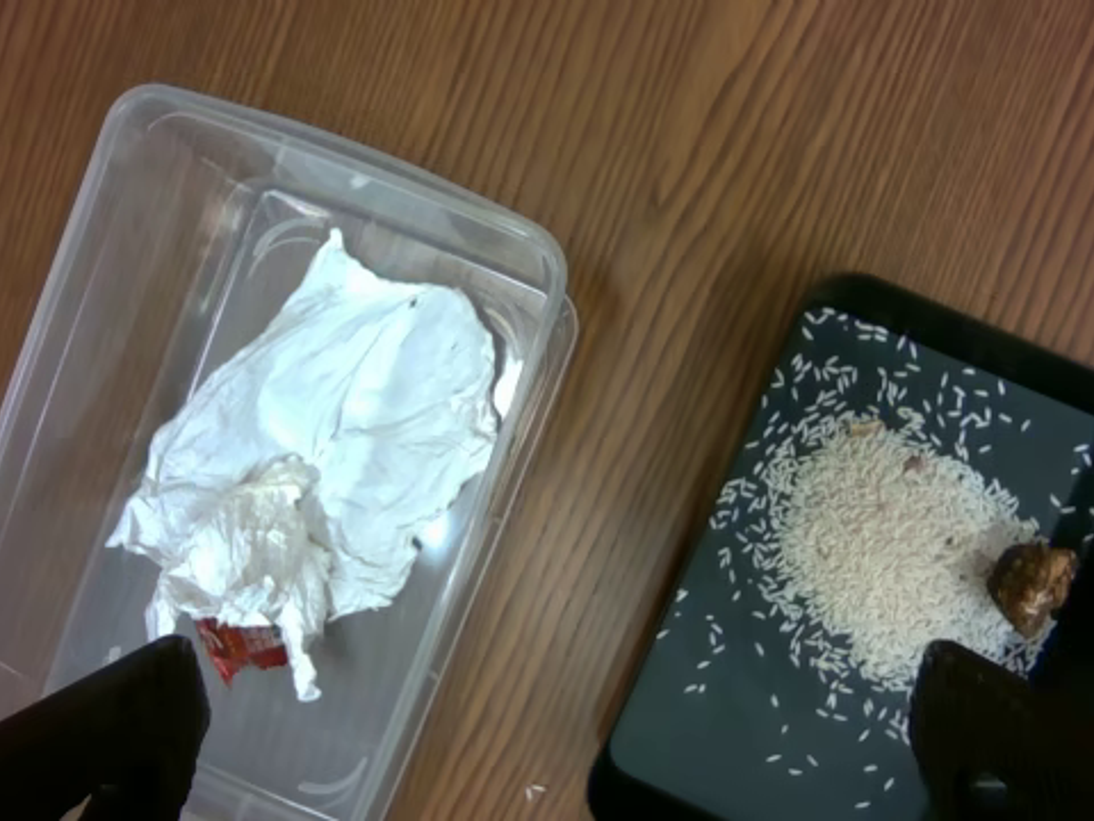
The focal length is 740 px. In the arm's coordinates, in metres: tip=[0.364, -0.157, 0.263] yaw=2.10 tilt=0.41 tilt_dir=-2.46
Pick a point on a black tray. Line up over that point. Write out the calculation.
Black tray: pixel (684, 767)
Going straight down, the gripper lands at: (594, 465)
Gap right in the image ~ 0.045 m
Gap up in the image ~ -0.148 m
Image right, in the arm's axes = (cos(yaw), sin(yaw)) = (cos(2.10), sin(2.10)) = (-0.505, 0.863)
Image up, in the arm's axes = (-sin(yaw), cos(yaw)) = (-0.863, -0.505)
Move = gap right * image right + gap up * image up = 0.045 * (-0.505, 0.863) + (-0.148) * (-0.863, -0.505) = (0.105, 0.114) m
Target = tip + move = (0.364, -0.157) + (0.105, 0.114) = (0.469, -0.043) m
Distance to move = sqrt(0.105**2 + 0.114**2) = 0.155 m
Lined up before the move (within 0.02 m)? 0.155 >= 0.02, so no
